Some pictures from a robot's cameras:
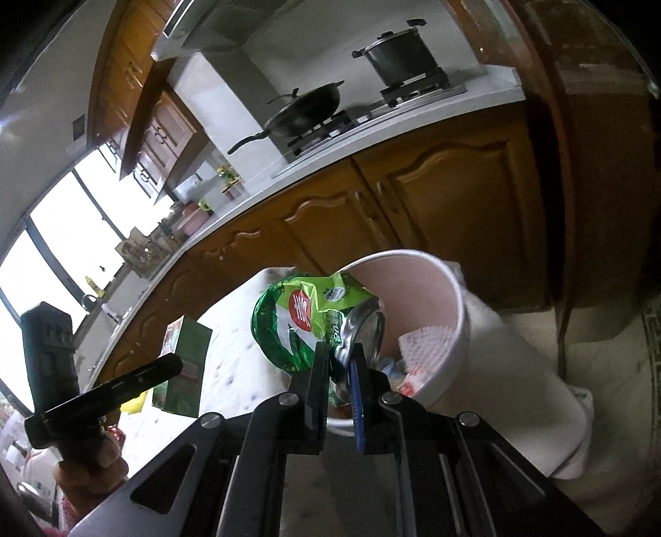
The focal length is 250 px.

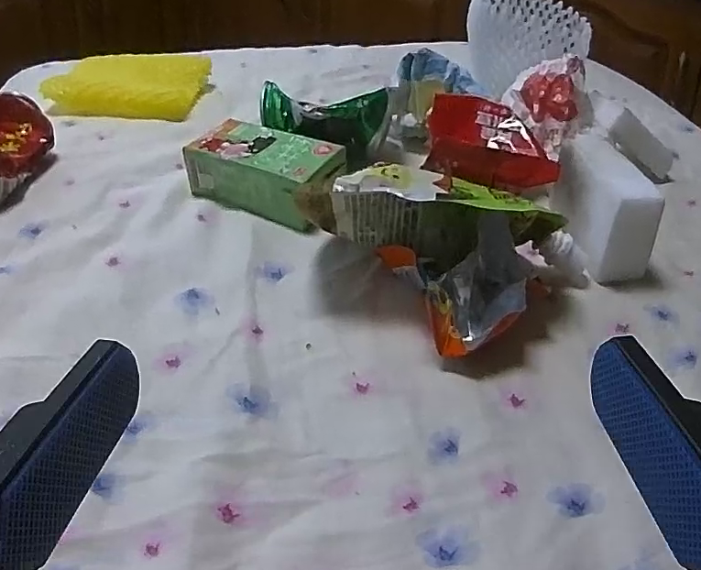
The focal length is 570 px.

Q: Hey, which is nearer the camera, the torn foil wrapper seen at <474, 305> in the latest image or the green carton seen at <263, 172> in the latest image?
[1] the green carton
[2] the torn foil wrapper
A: 2
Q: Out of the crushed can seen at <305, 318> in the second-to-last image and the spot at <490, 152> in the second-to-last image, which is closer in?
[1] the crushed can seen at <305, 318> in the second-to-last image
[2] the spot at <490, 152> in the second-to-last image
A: 1
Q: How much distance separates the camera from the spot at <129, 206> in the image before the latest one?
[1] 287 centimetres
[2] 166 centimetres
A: 2
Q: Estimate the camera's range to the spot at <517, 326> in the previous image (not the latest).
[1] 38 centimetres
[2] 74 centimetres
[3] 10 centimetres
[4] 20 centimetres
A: 2
